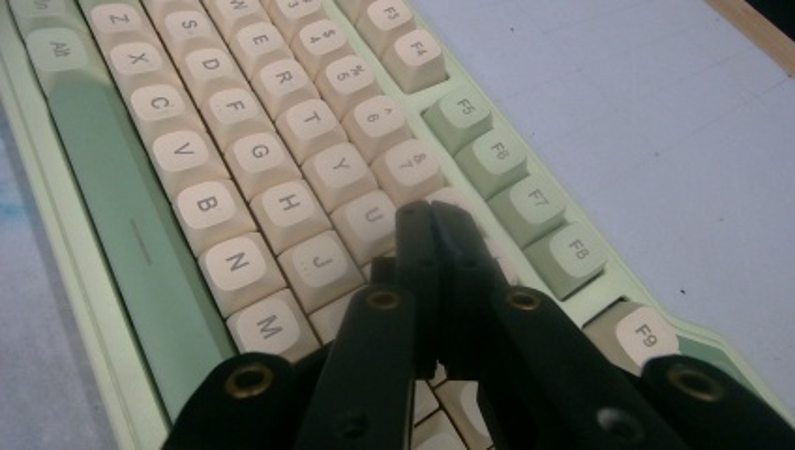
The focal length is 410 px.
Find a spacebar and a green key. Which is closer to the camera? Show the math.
Spacebar: at (180, 330), depth ≈ 9.6 cm
Green key: at (456, 117), depth ≈ 13.2 cm
Depths: 9.6 < 13.2
Closer to the camera: spacebar
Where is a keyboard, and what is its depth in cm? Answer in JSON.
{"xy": [235, 126], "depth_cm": 12.1}
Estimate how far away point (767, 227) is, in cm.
19.4
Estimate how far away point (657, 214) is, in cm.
18.3
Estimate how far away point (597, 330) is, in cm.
11.3
